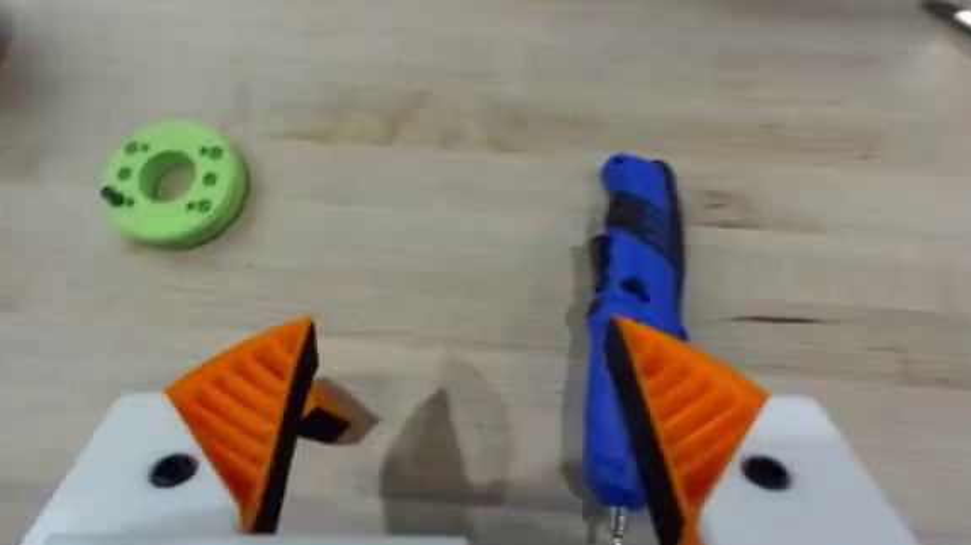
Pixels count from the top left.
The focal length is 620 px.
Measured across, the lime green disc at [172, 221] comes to 3.3 inches.
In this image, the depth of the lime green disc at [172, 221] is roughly 15.3 inches.
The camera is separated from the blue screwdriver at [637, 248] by 13.8 inches.
